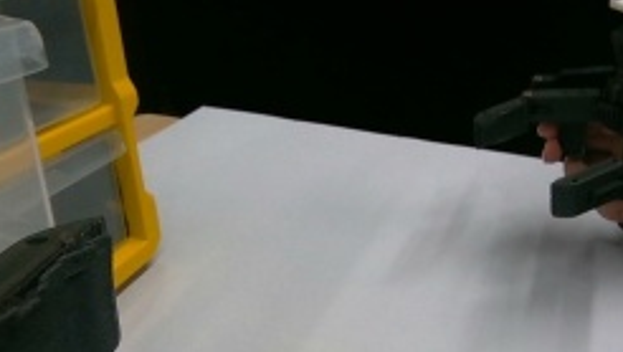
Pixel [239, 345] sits 32 cm from the camera.
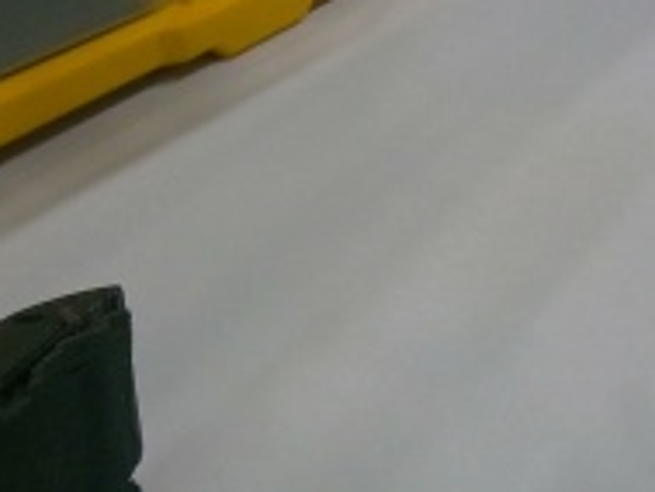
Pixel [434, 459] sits 19 cm from the camera.
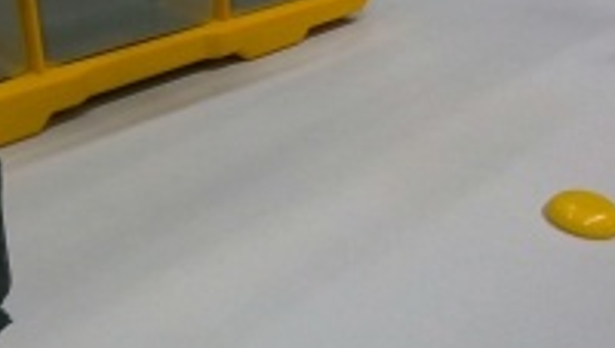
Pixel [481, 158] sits 31 cm from the camera.
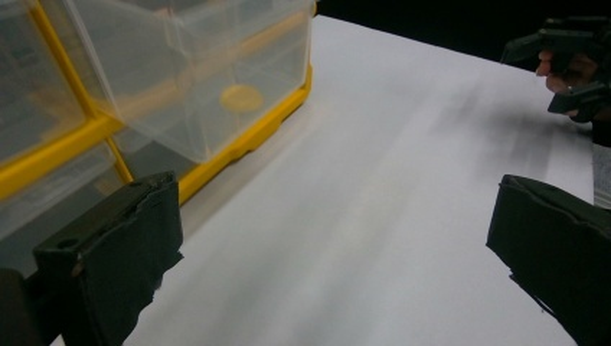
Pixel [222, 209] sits 30 cm from the camera.
